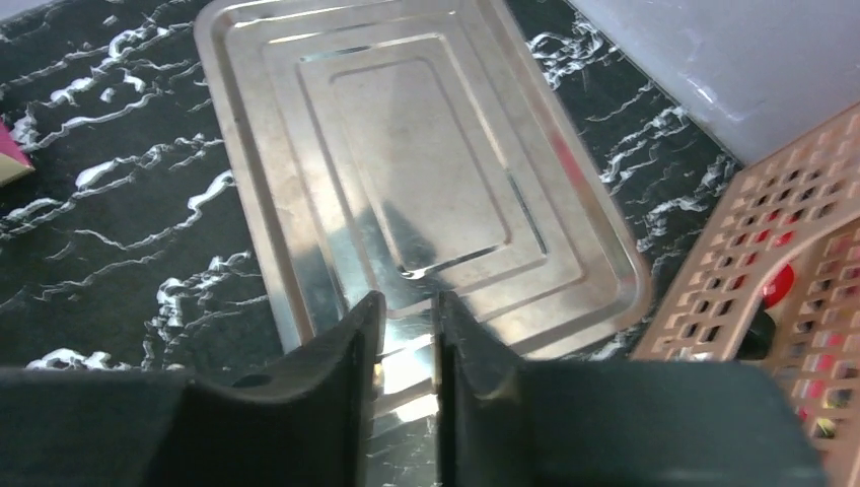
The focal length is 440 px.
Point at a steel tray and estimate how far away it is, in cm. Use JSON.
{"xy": [419, 183], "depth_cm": 32.8}
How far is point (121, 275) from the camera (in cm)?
27.5
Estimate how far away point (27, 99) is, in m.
0.30
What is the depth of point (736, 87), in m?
0.38
